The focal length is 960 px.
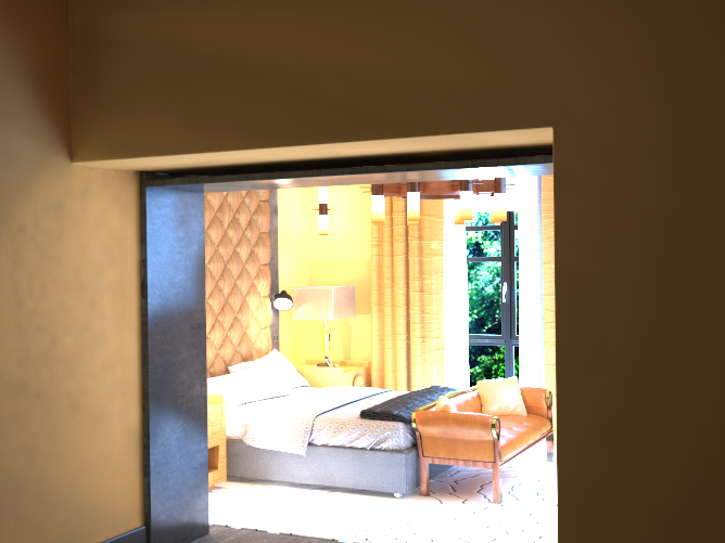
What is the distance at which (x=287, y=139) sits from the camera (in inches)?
172

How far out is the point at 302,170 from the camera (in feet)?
16.3

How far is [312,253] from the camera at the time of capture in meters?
9.76

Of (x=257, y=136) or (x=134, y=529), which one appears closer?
(x=257, y=136)

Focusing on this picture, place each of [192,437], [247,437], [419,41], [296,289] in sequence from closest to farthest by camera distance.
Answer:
[419,41], [192,437], [247,437], [296,289]

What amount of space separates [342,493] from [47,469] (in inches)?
104

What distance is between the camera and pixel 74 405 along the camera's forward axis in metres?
4.91

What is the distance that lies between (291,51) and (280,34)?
4.0 inches

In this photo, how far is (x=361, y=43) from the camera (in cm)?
420

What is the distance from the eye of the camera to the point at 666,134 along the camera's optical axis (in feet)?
12.0

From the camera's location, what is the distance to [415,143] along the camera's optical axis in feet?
14.2

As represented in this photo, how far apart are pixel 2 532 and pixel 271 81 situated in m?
2.45

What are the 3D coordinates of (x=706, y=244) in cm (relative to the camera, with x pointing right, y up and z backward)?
(128, 10, -362)

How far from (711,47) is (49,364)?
3.34 m

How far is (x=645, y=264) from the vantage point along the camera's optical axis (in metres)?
3.71

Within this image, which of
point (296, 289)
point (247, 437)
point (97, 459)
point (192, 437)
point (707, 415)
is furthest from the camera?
point (296, 289)

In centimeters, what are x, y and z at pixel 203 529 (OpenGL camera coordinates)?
(-98, -158, -588)

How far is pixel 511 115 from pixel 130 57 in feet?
6.49

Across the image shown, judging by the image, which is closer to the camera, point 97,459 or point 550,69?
point 550,69

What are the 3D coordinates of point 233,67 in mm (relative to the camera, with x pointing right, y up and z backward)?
(-602, 954, -4481)

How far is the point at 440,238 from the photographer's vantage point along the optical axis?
9.00 m

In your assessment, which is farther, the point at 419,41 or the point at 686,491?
the point at 419,41

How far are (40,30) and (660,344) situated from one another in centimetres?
325
